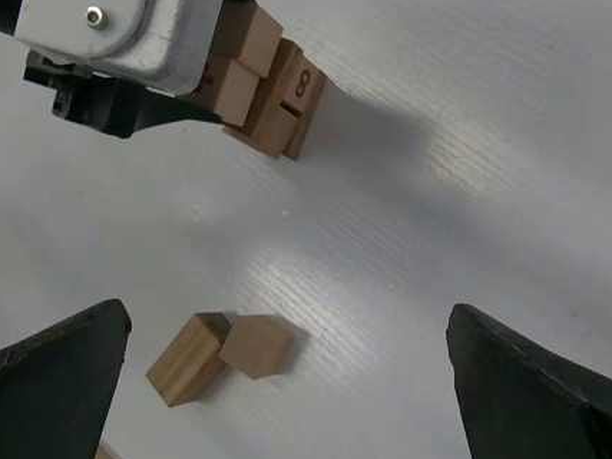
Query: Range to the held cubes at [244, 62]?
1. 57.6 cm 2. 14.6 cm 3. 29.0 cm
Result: 3.
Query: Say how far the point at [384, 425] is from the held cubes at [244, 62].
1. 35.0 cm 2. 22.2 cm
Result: 2.
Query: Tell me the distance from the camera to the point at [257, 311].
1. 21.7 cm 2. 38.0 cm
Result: 2.
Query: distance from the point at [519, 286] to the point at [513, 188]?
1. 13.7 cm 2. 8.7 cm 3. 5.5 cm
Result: 3.
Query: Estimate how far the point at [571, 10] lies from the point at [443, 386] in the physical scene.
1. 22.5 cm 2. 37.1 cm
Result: 1.
